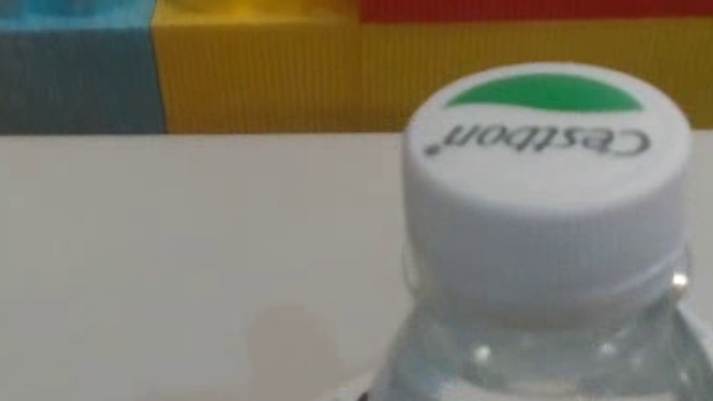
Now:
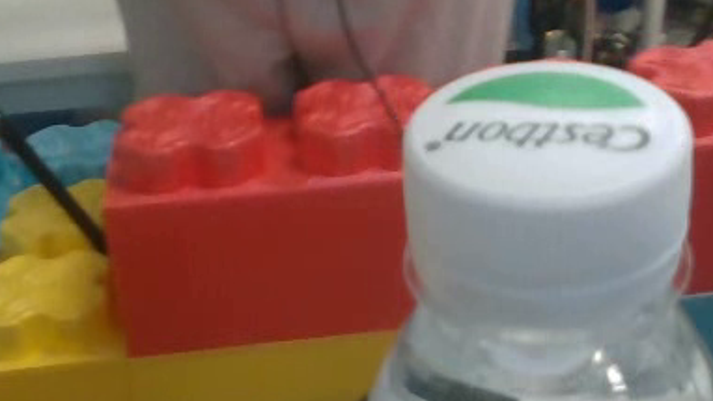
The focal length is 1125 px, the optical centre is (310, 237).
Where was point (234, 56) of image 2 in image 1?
out of view
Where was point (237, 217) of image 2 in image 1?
out of view
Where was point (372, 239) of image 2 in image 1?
out of view
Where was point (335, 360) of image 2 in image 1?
[611, 51]
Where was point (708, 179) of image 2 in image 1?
out of view
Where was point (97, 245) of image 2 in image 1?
out of view
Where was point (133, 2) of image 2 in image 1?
out of view
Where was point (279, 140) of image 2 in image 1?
out of view
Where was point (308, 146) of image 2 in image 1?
out of view
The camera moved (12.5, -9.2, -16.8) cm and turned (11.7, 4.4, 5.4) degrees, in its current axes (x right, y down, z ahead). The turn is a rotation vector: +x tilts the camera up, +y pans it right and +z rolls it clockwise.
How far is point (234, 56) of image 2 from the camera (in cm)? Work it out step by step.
Match in image 1: out of view, so can't triangulate
Depth ≈ 102.0 cm
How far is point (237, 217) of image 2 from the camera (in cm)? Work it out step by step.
Match in image 1: out of view, so can't triangulate
Depth ≈ 92.6 cm
